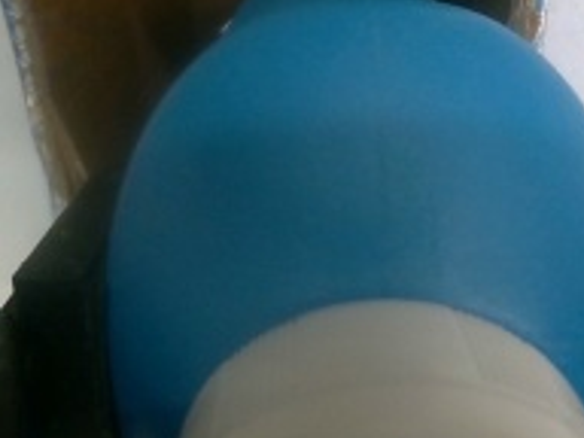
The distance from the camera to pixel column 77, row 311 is 7.3 centimetres.
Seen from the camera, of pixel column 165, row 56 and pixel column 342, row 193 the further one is pixel column 165, row 56.
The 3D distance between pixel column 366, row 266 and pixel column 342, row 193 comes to 0.8 centimetres.
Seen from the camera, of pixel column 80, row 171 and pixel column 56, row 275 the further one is pixel column 80, row 171.
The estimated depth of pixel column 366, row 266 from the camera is 6.7 centimetres.
